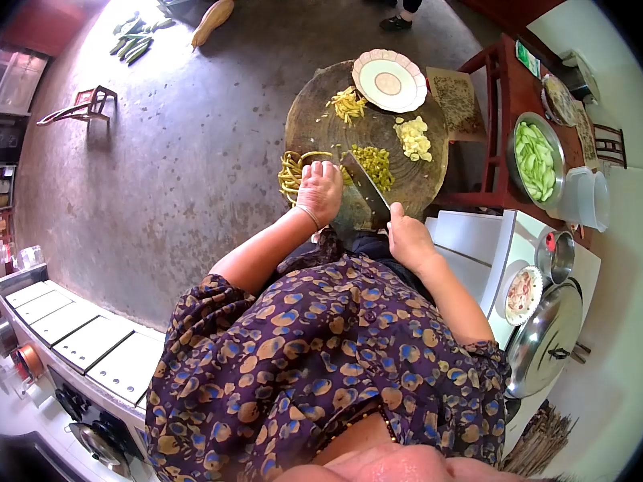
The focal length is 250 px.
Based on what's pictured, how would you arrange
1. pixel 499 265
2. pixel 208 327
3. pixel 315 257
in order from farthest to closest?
pixel 499 265 > pixel 315 257 > pixel 208 327

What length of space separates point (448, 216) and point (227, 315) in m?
1.055

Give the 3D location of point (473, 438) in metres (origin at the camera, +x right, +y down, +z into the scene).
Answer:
(0.139, 0.172, 0.135)

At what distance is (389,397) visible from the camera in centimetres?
16.3

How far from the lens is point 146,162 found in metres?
1.233

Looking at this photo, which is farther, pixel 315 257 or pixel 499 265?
pixel 499 265

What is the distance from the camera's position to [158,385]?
6.67 inches

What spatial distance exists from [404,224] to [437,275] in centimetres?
10.0

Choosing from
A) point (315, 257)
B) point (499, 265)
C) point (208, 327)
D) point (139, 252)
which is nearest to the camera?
point (208, 327)

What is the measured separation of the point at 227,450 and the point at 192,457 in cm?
3.6

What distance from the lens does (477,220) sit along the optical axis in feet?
2.850

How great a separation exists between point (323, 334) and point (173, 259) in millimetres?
1447

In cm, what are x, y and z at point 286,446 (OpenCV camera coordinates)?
(-2.1, 13.3, 11.8)

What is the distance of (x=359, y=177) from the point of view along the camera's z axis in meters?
0.492

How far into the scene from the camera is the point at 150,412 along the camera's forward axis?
0.145 metres

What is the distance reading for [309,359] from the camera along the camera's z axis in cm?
19.9

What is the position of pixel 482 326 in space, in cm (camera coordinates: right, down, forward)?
(26.2, 13.3, 32.1)

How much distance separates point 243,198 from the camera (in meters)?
1.281

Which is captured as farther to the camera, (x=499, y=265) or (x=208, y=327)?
(x=499, y=265)

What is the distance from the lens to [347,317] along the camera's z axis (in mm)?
237

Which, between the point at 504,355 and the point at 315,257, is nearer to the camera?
the point at 504,355

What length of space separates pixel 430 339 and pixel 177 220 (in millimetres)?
1471

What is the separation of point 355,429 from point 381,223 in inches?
16.87
